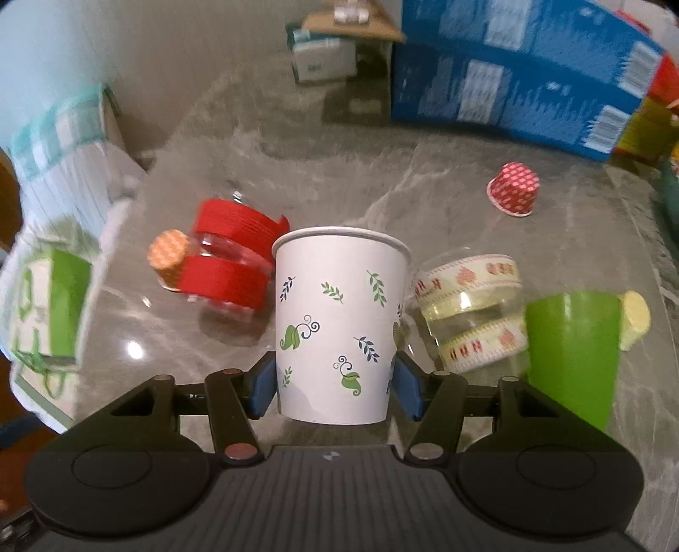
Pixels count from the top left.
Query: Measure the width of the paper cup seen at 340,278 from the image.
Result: 0.050 meters
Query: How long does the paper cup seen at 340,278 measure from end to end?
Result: 0.075 meters
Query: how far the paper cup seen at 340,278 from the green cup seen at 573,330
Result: 0.140 meters
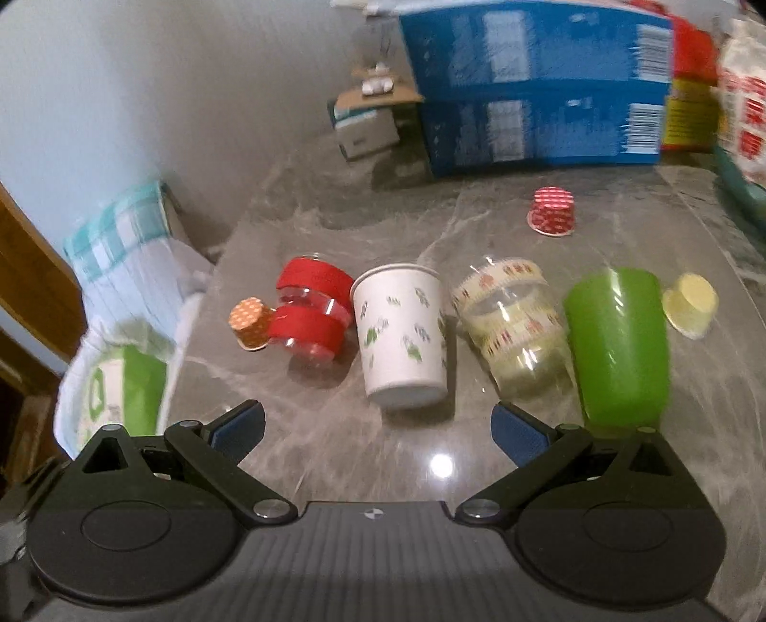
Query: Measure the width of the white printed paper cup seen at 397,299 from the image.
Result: 0.056 meters
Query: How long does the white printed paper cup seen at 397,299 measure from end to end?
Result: 0.096 meters
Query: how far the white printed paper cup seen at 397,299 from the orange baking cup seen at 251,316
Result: 0.153 meters
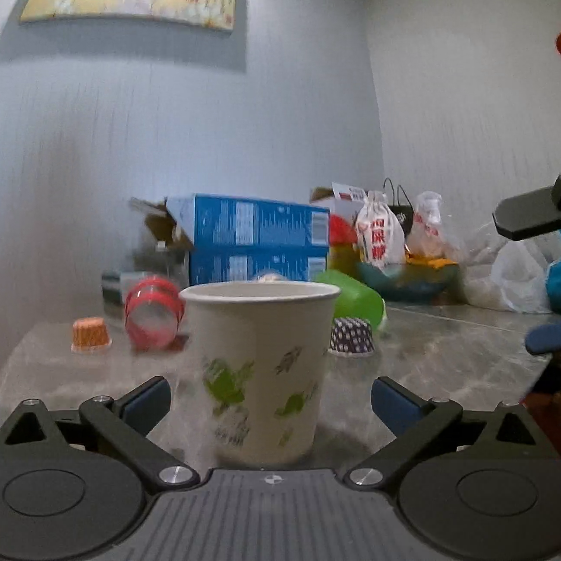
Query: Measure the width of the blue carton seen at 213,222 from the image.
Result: 0.096 meters
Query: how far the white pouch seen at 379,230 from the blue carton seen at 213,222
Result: 0.342 meters
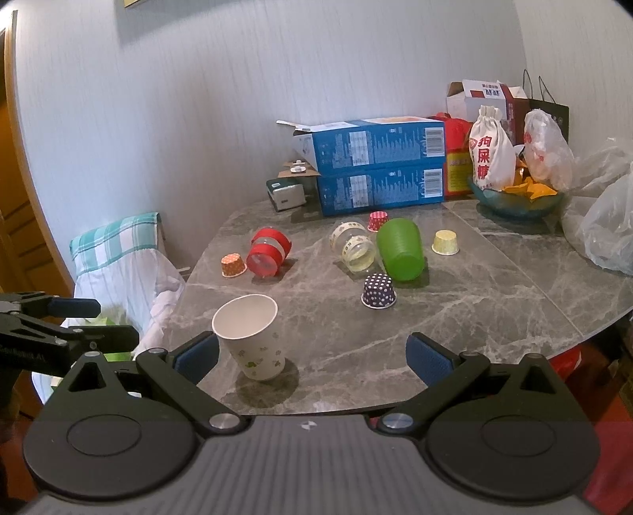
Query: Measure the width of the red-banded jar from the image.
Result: 0.064 meters
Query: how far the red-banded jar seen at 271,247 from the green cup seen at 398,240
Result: 0.208 meters
